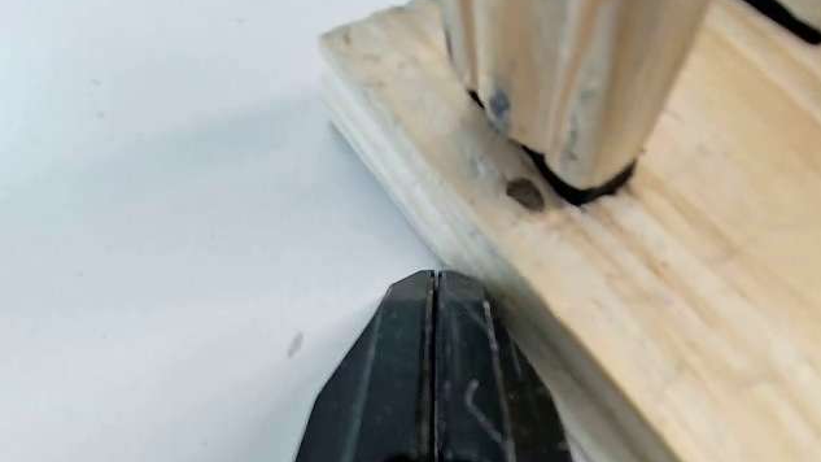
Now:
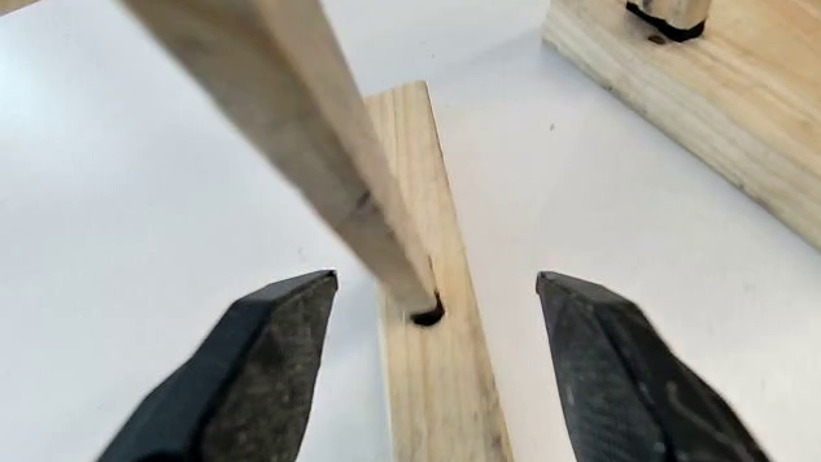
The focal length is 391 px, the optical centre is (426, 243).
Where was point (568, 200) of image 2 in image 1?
out of view
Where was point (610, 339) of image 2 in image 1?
on the gripper
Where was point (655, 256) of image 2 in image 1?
out of view
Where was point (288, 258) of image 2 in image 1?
out of view
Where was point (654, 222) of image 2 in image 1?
out of view
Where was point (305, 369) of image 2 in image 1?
on the gripper
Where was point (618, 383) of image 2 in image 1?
on the gripper
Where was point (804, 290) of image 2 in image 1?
out of view
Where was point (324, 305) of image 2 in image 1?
on the gripper
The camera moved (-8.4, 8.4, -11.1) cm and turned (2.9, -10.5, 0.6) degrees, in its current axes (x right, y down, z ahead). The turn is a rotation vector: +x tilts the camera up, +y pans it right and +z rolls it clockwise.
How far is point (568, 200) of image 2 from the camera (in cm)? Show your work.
In image 1: out of view, so can't triangulate
Depth by eye ≈ 17.7 cm
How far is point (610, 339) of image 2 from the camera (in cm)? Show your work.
In image 1: it moves with the camera, so can't triangulate
Depth by eye ≈ 6.4 cm
